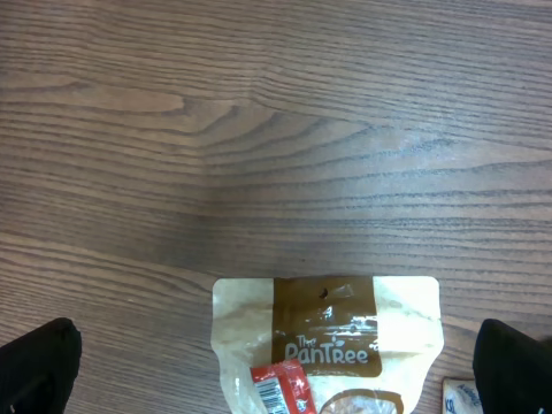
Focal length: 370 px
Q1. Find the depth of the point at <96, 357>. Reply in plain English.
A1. Maybe 28.5 centimetres.

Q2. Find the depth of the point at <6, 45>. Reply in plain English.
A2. Maybe 27.8 centimetres.

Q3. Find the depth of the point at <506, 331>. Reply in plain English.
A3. Maybe 8.5 centimetres.

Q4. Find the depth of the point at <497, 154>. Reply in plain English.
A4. Maybe 24.7 centimetres.

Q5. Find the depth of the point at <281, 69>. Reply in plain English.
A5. Maybe 25.8 centimetres.

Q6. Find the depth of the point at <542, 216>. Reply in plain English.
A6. Maybe 24.6 centimetres.

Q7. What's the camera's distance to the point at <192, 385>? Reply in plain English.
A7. I'd say 27.8 centimetres.

